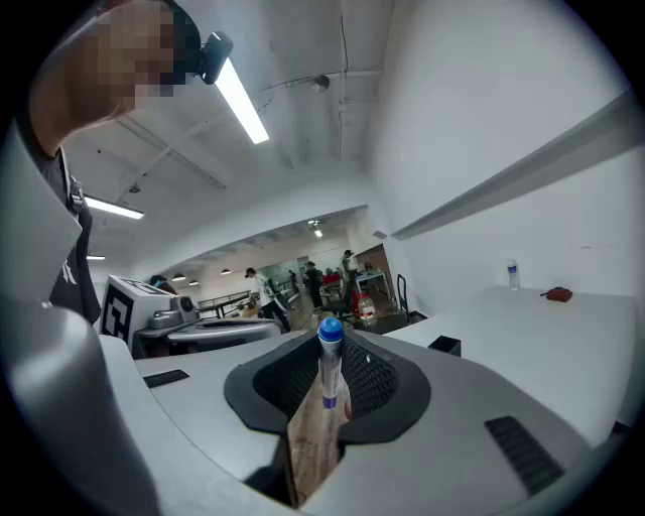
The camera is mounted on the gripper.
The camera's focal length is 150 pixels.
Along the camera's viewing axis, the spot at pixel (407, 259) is 2230 mm out.
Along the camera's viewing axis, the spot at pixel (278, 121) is 1562 mm out.
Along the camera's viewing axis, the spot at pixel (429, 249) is 1579 mm out.
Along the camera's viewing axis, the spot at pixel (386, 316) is 2220 mm out.
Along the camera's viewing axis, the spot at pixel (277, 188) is 2546 mm out.
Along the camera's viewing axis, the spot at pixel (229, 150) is 1843 mm out.
